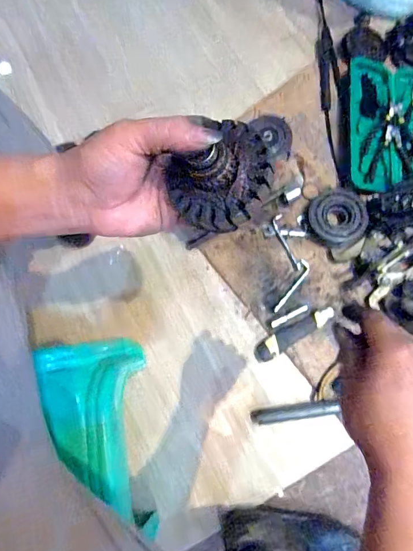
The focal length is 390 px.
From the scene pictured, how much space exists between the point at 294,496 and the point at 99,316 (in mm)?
488

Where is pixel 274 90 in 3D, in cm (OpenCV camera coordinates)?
(15.3, -41.3, 87.4)

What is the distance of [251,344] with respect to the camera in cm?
73.7

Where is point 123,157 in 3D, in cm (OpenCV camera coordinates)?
(-5.3, -7.6, 25.3)

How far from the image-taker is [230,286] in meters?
0.770

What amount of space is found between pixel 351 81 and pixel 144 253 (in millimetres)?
584

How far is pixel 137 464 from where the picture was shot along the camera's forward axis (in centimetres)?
68.7

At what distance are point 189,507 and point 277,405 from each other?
0.761ft

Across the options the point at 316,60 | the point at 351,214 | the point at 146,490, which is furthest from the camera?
the point at 316,60

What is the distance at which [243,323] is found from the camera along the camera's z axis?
751 millimetres

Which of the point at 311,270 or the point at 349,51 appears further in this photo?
the point at 349,51

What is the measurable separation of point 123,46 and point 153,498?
1030 mm

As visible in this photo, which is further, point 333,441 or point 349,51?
point 349,51

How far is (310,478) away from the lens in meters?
0.692

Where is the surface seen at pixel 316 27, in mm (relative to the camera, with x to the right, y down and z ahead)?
(249, -562, 887)

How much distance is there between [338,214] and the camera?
75.7 cm

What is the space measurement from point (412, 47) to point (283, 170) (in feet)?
1.398

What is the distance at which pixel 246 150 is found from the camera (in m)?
0.275

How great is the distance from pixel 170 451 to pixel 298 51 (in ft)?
2.842

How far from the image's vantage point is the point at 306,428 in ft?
2.268

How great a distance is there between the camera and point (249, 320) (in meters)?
0.750

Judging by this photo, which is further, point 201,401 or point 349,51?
point 349,51

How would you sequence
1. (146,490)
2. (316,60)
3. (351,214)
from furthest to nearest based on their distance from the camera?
(316,60)
(351,214)
(146,490)
